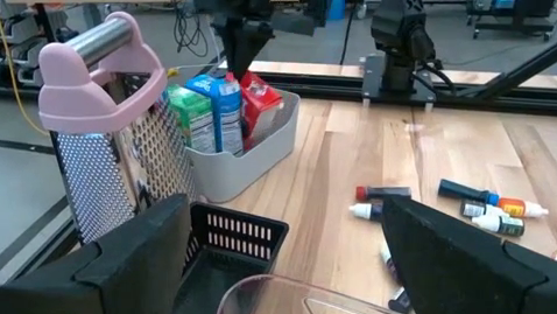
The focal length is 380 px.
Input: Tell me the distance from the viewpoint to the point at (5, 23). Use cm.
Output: 235 cm
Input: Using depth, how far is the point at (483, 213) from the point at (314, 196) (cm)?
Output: 19 cm
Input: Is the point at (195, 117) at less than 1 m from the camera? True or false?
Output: true
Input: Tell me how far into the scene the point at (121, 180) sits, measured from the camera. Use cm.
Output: 32 cm
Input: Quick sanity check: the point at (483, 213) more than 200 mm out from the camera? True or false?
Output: true
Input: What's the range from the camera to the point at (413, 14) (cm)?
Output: 61 cm
